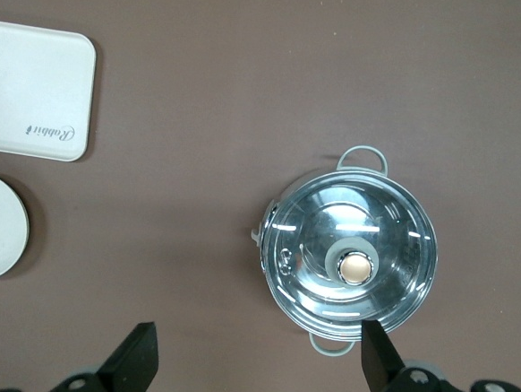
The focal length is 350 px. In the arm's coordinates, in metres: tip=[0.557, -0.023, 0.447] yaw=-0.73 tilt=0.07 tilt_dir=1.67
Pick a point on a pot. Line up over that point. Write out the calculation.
Pot: at (346, 241)
Spot straight below the gripper: (285, 224)
Error right in the image ≈ 0.081 m
Error up in the image ≈ -0.014 m
Image right, in the arm's axes = (cos(yaw), sin(yaw)) = (cos(-0.73), sin(-0.73)) = (0.745, -0.667)
Image up, in the arm's axes = (-sin(yaw), cos(yaw)) = (0.667, 0.745)
Move = error right × image right + error up × image up = 0.081 × (0.745, -0.667) + (-0.014) × (0.667, 0.745) = (0.051, -0.064) m
Target = tip + move = (0.557, -0.023) + (0.051, -0.064) = (0.608, -0.087) m
Distance to move = √(0.051² + (-0.064)²) = 0.082 m
Lined up before the move (within 0.02 m)? 0.082 ≥ 0.02, so no
